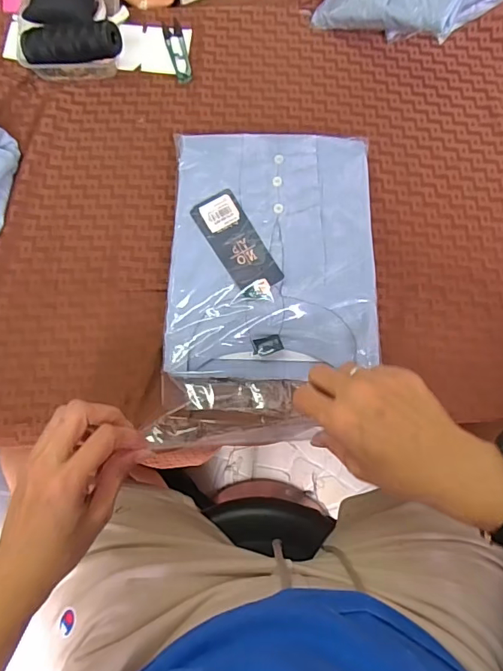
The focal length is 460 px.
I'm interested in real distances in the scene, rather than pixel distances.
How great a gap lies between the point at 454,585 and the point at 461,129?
511 mm

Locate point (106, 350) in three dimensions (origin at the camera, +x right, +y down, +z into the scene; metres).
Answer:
(-0.148, 0.016, 0.471)

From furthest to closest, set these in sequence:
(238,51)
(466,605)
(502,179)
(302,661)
(238,51)
(502,179)
(466,605)
(302,661)

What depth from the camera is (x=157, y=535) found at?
1.716 ft

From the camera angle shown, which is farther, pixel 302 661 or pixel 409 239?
pixel 409 239

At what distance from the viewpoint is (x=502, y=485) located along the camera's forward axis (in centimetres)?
26.9

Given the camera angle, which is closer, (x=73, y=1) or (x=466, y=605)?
(x=466, y=605)

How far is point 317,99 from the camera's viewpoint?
57.2 cm

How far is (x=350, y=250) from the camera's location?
1.558ft

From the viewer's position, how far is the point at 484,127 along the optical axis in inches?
22.05

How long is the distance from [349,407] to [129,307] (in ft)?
0.884

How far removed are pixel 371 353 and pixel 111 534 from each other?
337 mm

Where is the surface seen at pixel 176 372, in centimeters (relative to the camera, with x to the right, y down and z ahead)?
(-7.1, 3.5, 44.0)

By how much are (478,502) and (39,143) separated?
22.23 inches

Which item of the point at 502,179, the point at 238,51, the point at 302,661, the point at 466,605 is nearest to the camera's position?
the point at 302,661

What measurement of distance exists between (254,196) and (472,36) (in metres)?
0.391

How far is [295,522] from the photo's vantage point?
59.7cm

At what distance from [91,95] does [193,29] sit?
16.0 centimetres

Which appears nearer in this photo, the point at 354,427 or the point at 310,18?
the point at 354,427

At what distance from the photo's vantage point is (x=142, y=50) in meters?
0.589

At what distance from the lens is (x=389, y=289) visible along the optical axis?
49.8cm

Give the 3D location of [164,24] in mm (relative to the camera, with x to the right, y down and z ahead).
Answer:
(-114, -405, 603)

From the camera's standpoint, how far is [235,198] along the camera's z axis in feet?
1.600
